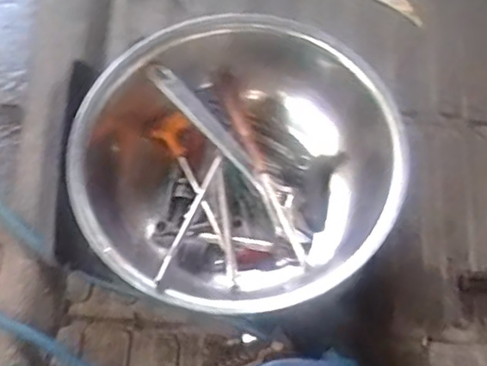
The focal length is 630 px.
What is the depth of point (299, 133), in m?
0.708
